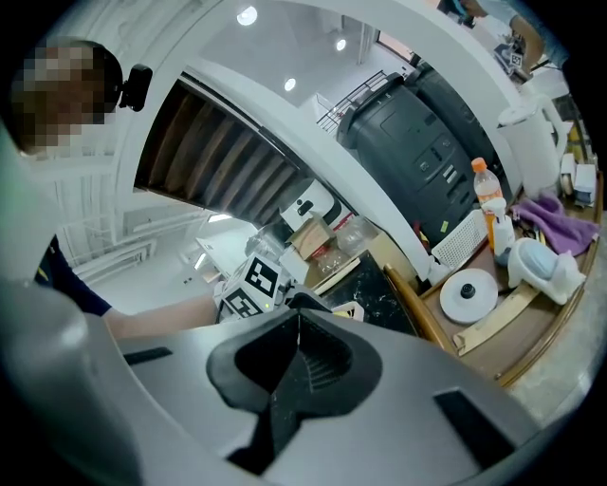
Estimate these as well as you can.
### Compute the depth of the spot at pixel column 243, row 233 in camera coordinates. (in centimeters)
It's 396.7 centimeters away.

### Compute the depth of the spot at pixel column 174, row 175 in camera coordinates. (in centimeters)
It's 131.5 centimeters away.

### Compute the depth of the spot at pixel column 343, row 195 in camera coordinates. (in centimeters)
It's 124.8 centimeters away.

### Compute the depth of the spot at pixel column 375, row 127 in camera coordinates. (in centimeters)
It's 58.6 centimeters away.

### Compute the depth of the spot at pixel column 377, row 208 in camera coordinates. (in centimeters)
It's 56.7 centimeters away.

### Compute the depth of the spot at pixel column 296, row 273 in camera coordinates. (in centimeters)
It's 118.5 centimeters away.

